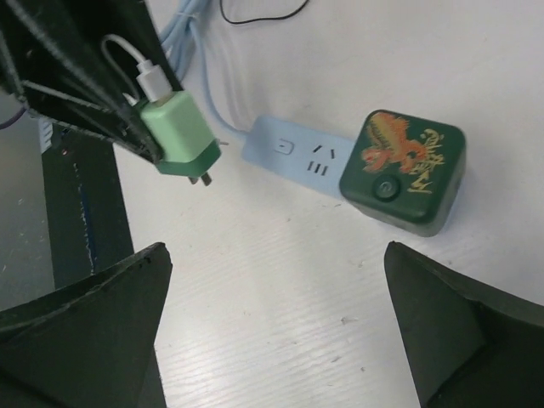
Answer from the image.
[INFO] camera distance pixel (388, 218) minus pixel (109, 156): -223 millimetres.
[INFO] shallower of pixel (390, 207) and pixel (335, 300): Pixel (390, 207).
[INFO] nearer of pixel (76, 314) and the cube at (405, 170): Pixel (76, 314).
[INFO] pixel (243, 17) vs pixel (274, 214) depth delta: 61 millimetres.
